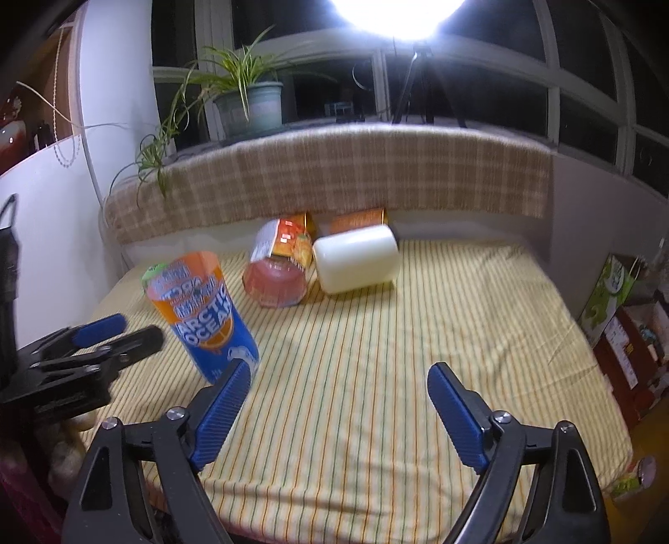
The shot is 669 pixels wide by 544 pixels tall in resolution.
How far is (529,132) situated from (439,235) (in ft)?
3.659

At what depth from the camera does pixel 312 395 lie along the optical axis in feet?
0.723

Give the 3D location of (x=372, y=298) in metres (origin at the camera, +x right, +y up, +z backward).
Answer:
(0.045, -0.010, -0.317)

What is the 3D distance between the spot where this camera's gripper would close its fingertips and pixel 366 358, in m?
0.124

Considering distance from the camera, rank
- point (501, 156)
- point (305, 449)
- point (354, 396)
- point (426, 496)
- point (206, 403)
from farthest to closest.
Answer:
point (501, 156), point (354, 396), point (305, 449), point (426, 496), point (206, 403)

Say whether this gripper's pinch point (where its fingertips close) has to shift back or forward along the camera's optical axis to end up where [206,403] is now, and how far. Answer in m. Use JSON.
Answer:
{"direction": "back", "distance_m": 0.054}

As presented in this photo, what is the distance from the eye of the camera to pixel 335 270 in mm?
290

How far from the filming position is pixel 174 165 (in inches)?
14.45

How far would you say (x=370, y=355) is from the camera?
0.818 feet

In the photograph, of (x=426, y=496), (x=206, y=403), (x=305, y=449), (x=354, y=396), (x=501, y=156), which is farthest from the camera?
(x=501, y=156)

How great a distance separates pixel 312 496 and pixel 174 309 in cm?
17.0

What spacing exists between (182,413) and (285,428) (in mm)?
151

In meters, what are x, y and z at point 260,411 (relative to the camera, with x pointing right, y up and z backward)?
(-0.069, -0.111, -0.210)

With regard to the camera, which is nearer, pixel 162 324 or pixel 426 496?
pixel 426 496

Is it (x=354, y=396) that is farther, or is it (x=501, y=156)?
(x=501, y=156)

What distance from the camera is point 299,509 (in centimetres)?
13.8

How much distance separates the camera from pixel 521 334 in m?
0.231

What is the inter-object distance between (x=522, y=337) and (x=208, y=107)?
130.2 cm

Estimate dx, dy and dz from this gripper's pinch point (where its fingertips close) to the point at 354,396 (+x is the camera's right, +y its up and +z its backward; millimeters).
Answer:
(15, -59, -87)

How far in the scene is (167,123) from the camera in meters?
0.310

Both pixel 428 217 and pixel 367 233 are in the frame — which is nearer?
pixel 367 233

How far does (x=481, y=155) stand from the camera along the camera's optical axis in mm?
307

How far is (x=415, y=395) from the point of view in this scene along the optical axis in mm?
207

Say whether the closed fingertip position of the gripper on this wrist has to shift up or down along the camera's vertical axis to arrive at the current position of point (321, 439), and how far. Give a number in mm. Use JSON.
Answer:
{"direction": "down", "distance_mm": 86}

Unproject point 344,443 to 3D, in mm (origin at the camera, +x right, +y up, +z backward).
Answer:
(7, -124, -182)

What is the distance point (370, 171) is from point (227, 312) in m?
0.288

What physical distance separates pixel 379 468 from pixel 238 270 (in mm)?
357
